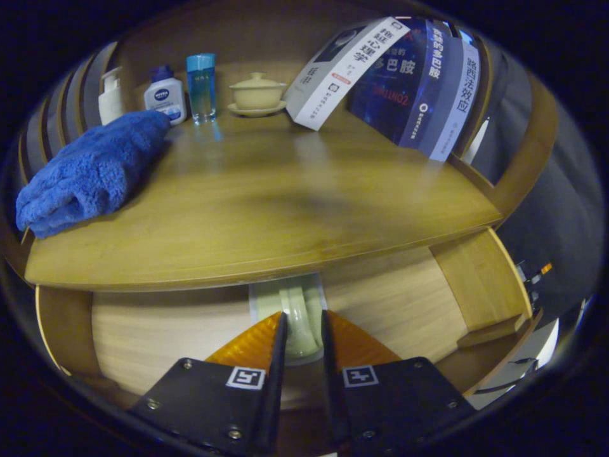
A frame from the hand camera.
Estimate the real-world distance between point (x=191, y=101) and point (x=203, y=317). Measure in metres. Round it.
Roughly 0.33 m.
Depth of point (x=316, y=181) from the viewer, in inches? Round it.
Roughly 6 in.
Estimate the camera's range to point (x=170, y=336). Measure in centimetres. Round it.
Roughly 16 cm.
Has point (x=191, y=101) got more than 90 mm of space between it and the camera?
Yes.
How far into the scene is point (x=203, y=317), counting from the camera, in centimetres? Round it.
Roughly 18 cm.
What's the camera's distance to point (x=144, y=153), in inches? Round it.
Roughly 5 in.
